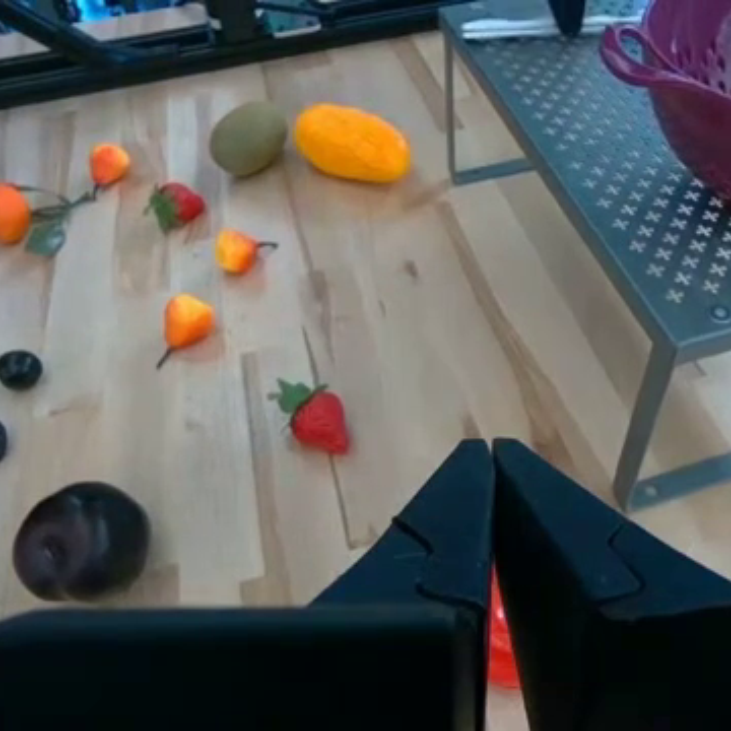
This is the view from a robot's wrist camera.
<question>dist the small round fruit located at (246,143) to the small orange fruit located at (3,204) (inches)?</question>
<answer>7.4 in</answer>
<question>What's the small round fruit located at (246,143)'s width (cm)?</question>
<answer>6.6 cm</answer>
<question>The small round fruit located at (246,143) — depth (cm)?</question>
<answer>54.0 cm</answer>
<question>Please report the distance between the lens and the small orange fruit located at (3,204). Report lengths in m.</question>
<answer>0.498 m</answer>
